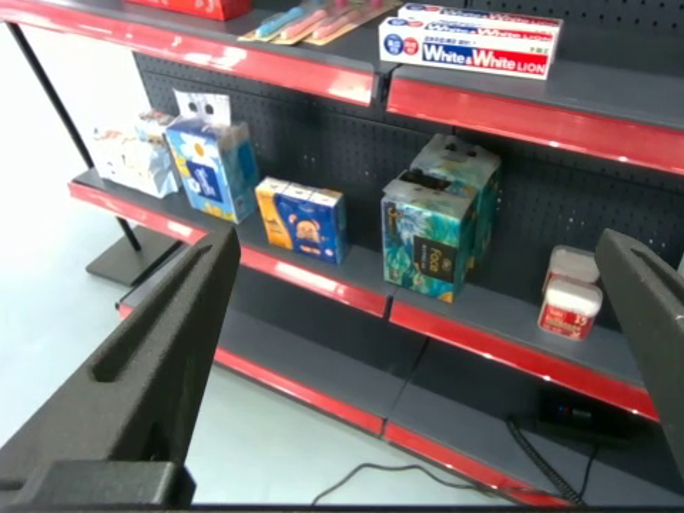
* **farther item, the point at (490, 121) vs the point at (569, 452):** The point at (569, 452)
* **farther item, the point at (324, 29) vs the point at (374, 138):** The point at (374, 138)
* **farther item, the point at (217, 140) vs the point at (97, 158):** The point at (97, 158)
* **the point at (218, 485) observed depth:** 104.6 centimeters
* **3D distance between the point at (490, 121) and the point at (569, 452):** 75.0 centimeters
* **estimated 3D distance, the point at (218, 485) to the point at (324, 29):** 93.5 centimeters
